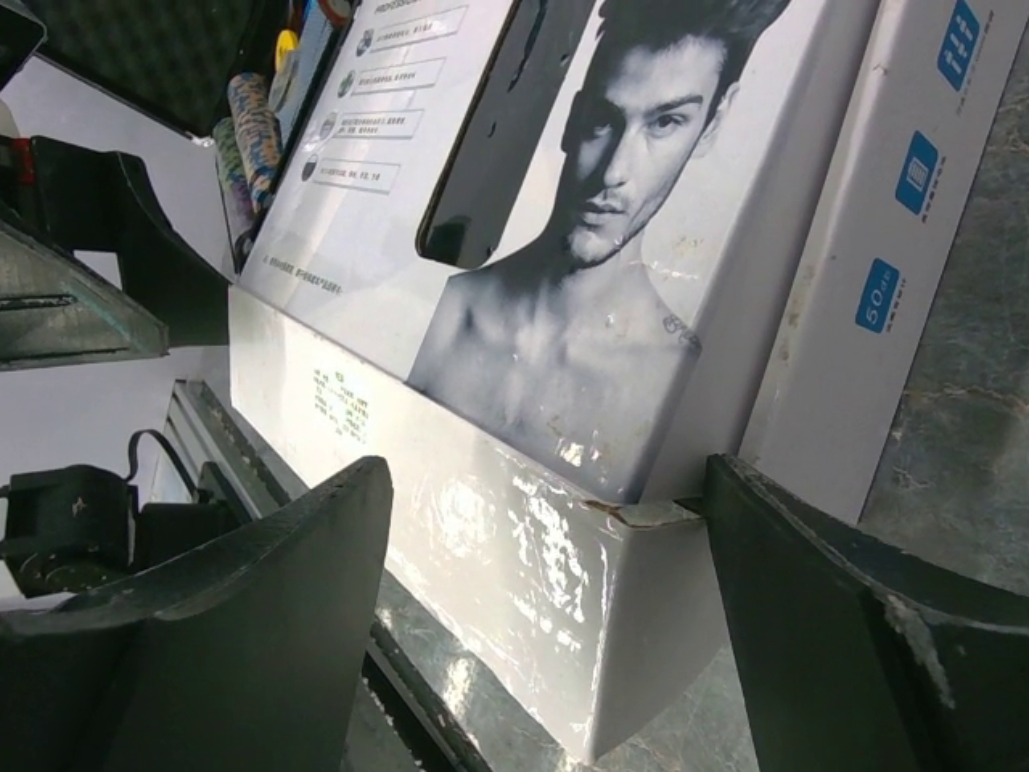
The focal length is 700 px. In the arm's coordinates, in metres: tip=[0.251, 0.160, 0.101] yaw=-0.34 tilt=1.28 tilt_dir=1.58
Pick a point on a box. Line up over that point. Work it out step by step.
Box: at (923, 111)
Where the gripper would land: (547, 468)
Offset right in the picture: about 0.066 m
Offset up in the picture: about 0.077 m
Picture right, in the arm's axes = (cos(yaw), sin(yaw)) = (cos(-0.34), sin(-0.34)) = (0.943, -0.333)
Picture up, in the arm's axes = (-sin(yaw), cos(yaw)) = (0.333, 0.943)
Move = offset right * picture right + offset up * picture up = 0.066 * (0.943, -0.333) + 0.077 * (0.333, 0.943) = (0.088, 0.051) m
New position = tip + move = (0.251, 0.160) + (0.088, 0.051) = (0.339, 0.211) m
Distance to move = sqrt(0.088^2 + 0.051^2) = 0.102 m
Lined up before moving (within 0.02 m)? 0.102 >= 0.02, so no
